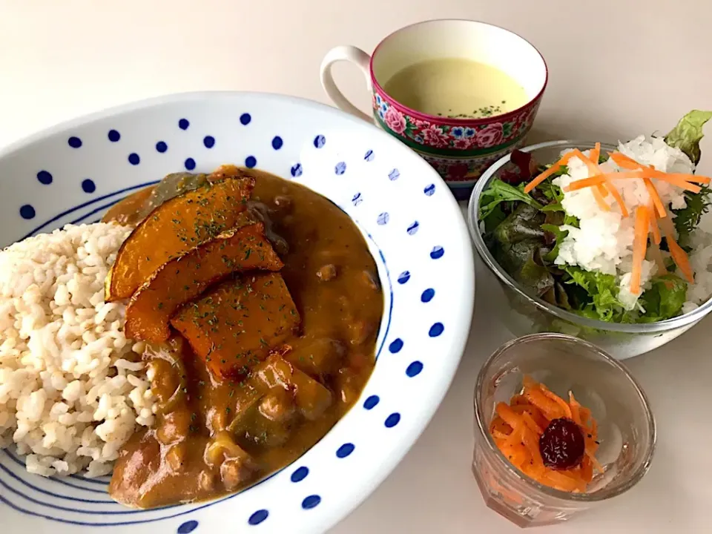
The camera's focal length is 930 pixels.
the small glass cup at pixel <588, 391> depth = 37.4 centimetres.
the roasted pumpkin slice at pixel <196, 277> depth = 39.3 centimetres.
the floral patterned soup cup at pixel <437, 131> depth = 42.2 centimetres.
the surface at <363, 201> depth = 43.0 centimetres.
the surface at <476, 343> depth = 40.8 centimetres.
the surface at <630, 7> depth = 59.0 centimetres.
